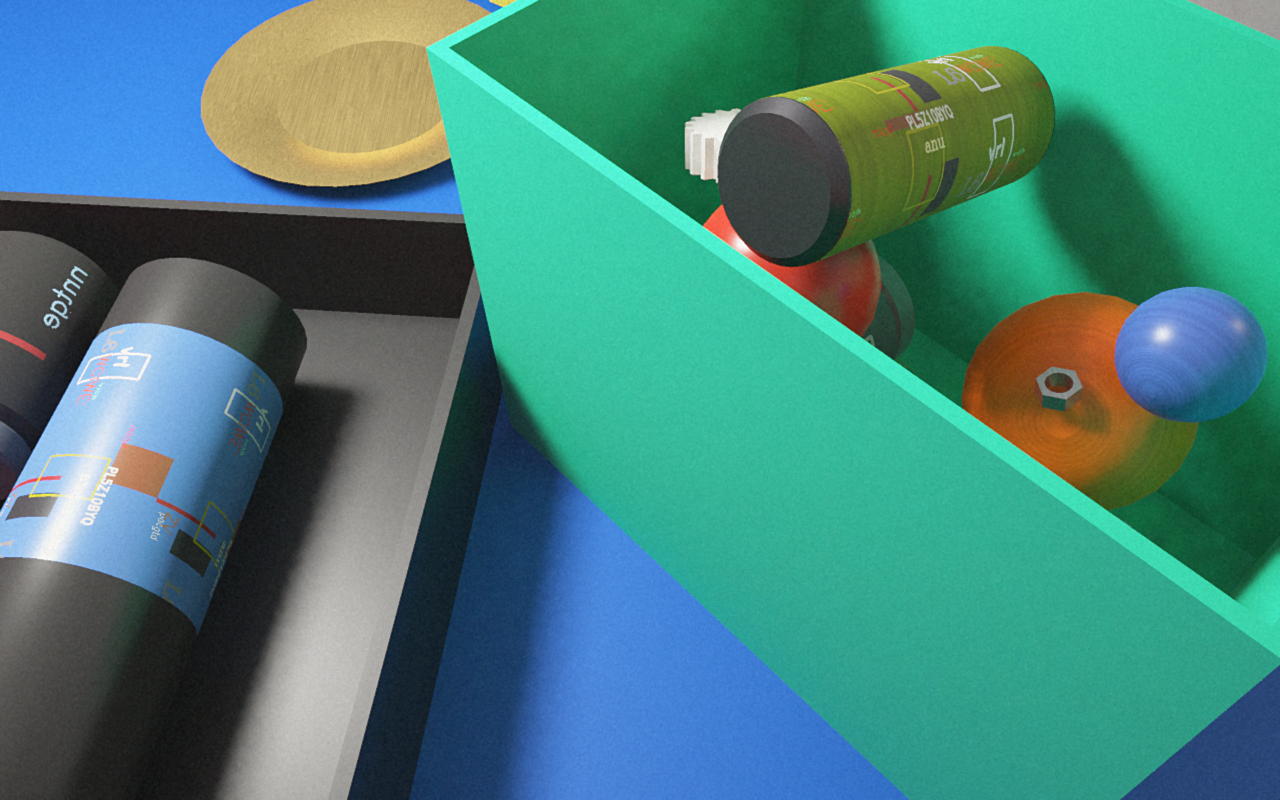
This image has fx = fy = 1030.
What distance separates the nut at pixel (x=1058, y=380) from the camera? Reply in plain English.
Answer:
0.350 m.
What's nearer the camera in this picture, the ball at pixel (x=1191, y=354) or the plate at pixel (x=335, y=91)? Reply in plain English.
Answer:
The ball.
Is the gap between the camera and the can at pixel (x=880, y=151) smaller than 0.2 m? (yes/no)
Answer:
No
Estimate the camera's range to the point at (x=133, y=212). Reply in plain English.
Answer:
The depth is 0.524 m.
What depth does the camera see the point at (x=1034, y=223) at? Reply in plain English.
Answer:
I'd say 0.449 m.
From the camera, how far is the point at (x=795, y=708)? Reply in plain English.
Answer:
0.432 m from the camera.
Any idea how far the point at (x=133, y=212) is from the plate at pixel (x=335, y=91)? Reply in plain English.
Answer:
About 0.205 m apart.
